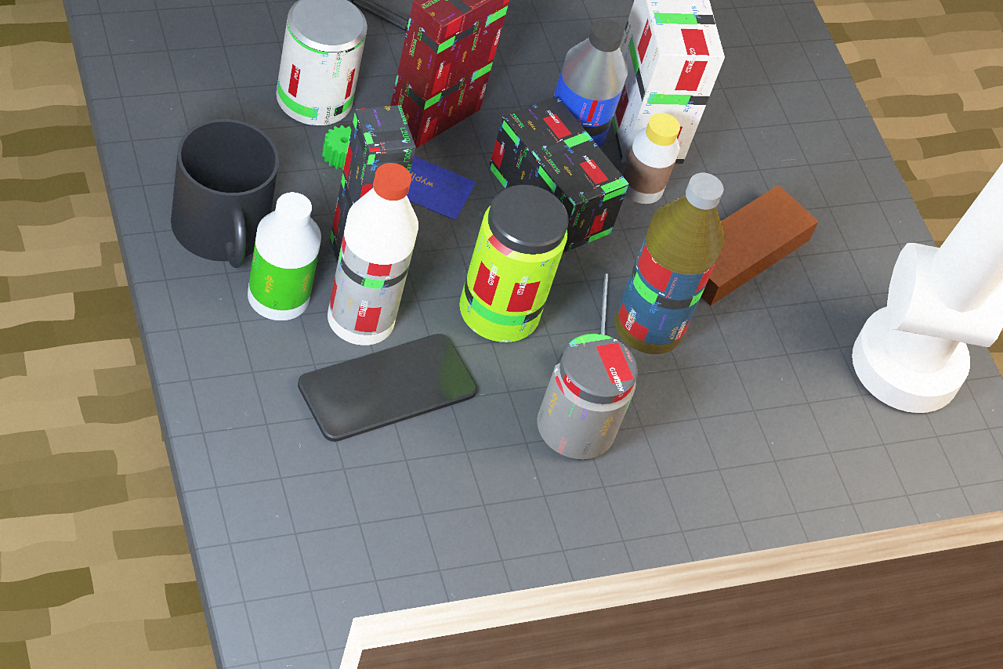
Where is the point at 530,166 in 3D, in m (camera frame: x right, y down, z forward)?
(0.027, -0.156, 1.937)

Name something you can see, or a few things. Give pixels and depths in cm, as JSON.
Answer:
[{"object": "phone", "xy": [386, 387], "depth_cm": 181.7}, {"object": "bottle", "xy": [594, 78], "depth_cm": 193.9}]

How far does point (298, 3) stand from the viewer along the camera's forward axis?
193.1 cm

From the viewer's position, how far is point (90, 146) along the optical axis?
9.254 feet

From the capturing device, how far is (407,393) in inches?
71.56

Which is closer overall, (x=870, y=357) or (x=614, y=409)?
(x=614, y=409)

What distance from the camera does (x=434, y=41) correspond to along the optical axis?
1888 millimetres

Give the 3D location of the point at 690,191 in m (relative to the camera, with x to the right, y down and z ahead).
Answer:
(0.160, -0.121, 1.765)

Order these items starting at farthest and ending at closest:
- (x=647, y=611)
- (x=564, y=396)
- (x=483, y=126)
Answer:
(x=483, y=126)
(x=564, y=396)
(x=647, y=611)

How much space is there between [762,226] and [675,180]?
106 millimetres

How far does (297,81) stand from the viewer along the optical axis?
1947 millimetres

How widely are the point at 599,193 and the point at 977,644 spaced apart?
648 mm

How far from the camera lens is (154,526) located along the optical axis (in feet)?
8.172

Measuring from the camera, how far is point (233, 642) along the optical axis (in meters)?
1.652

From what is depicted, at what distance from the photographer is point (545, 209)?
1795 millimetres

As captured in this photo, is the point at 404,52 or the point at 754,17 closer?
the point at 404,52

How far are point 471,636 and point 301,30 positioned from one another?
0.880 metres

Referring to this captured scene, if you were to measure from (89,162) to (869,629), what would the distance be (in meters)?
1.722
